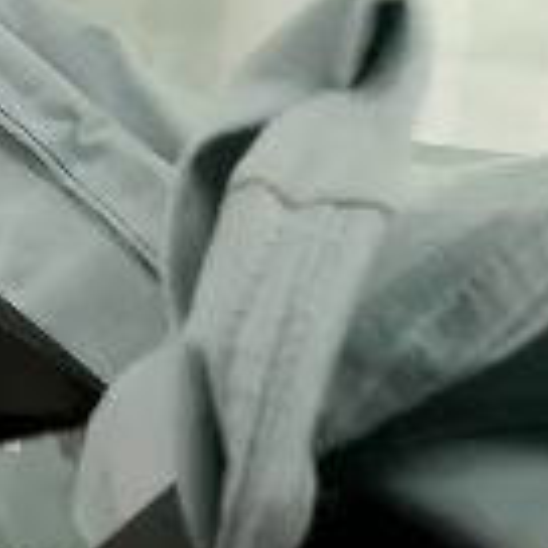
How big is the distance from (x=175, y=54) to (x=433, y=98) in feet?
0.429

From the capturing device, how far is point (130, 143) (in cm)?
45.3

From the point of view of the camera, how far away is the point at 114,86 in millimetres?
464

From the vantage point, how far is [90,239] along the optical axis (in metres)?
0.440

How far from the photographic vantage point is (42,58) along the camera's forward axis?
1.531 ft

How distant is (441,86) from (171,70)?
0.134 meters

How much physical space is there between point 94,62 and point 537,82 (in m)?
0.217

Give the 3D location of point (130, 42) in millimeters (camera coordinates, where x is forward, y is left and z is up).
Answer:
(472, 73, 119)

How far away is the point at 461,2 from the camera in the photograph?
17.72 inches

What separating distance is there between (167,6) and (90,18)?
0.133 ft

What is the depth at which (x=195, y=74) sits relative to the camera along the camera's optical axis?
0.468m

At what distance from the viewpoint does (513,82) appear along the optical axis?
44.5cm

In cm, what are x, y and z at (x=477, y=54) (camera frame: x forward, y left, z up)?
(44.8, -9.6, 10.4)

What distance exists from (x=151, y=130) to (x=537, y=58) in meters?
0.187

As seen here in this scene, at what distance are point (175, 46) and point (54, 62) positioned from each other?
62 millimetres

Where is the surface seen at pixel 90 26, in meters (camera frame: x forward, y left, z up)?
(0.473, 0.094, 0.127)

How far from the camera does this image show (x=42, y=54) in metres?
0.468

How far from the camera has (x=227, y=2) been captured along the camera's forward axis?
46.6cm
